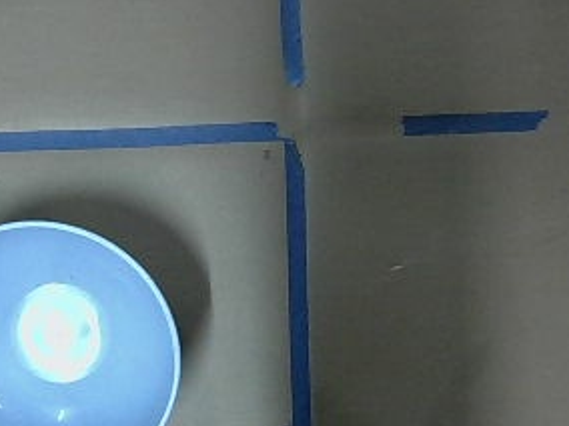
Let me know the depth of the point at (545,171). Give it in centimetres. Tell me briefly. That's 48.7cm.
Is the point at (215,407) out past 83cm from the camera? no
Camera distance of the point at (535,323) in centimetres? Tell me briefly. That's 49.8cm.
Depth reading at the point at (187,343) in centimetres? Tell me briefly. The point at (187,343) sits about 49.4cm away.
